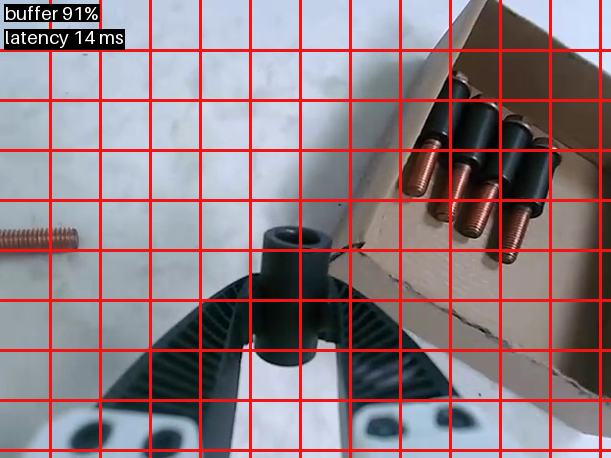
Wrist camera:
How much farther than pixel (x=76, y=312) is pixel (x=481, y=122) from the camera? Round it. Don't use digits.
Six centimetres.

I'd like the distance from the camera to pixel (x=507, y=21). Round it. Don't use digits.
Twenty-one centimetres.

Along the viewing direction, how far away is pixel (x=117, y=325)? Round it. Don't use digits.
Sixteen centimetres.

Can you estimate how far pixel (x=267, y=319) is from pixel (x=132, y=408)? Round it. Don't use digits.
Five centimetres.

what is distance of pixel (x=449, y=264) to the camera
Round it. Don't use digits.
Twenty-one centimetres.

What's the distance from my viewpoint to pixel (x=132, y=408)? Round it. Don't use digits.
Eight centimetres.

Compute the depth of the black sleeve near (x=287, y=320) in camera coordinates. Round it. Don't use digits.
Twelve centimetres.

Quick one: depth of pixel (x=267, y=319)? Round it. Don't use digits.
Thirteen centimetres.

